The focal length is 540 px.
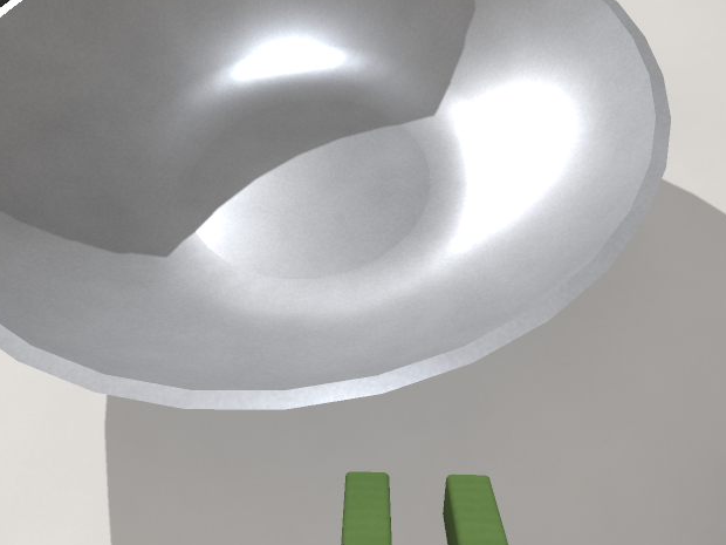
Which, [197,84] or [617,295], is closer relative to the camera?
[617,295]

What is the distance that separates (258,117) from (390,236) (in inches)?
2.56

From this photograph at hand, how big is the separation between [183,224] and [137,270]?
0.069 ft

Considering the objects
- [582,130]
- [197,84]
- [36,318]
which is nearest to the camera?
[36,318]

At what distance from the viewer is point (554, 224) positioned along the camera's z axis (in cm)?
12.2

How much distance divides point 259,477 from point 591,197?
94 mm

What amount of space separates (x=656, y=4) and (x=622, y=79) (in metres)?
0.116

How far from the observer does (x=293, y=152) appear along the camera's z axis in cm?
16.6

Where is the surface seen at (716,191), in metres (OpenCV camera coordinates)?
(0.103, -0.024, 0.157)

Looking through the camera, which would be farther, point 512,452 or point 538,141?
point 538,141

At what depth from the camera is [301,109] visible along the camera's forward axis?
0.582 ft

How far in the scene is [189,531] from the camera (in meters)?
0.111

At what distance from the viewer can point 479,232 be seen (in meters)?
0.140

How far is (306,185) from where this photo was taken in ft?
0.519

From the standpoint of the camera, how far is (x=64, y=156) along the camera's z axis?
0.484ft

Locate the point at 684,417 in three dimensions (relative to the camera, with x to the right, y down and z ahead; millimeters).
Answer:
(72, 32, 120)

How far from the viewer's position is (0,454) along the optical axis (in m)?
0.121

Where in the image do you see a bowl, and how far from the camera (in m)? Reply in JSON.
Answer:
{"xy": [306, 182], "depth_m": 0.159}
